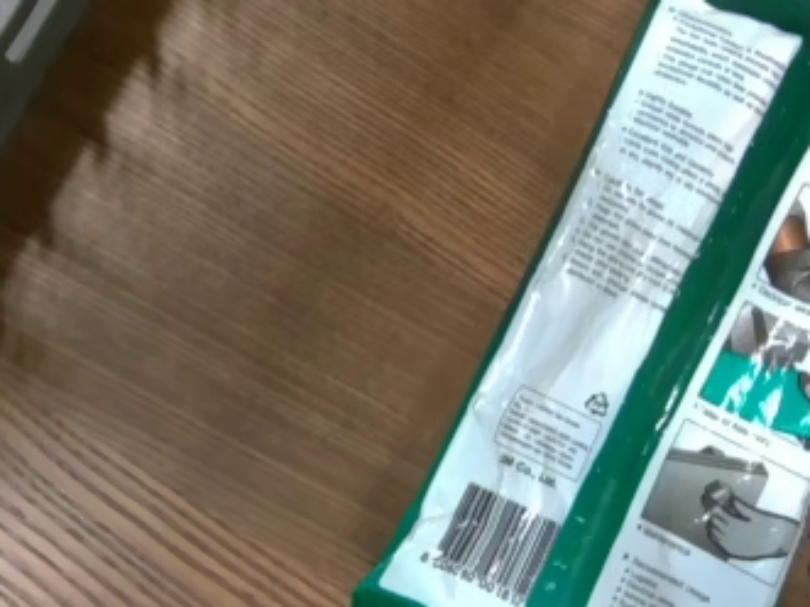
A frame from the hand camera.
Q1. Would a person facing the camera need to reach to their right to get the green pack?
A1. No.

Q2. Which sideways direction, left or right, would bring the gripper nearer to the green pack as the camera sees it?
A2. Right.

